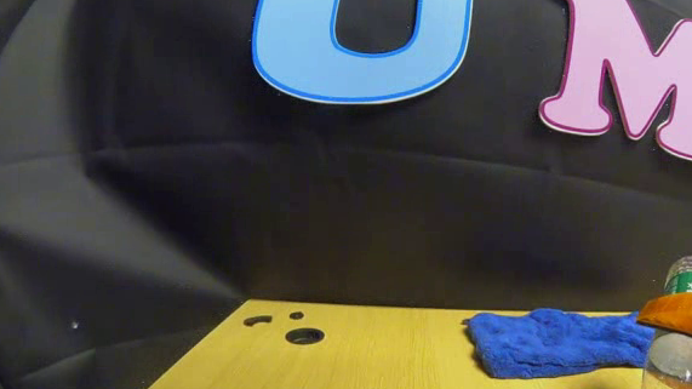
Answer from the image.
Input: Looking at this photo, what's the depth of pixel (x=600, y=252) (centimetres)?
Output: 52.2 cm
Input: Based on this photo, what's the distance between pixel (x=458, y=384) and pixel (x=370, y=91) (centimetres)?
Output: 42.7 cm
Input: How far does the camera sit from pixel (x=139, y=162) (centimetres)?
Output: 55.1 cm
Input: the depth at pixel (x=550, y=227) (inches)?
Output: 20.7 in
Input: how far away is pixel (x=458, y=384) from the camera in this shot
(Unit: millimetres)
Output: 362 mm
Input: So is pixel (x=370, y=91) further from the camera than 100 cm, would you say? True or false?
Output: False
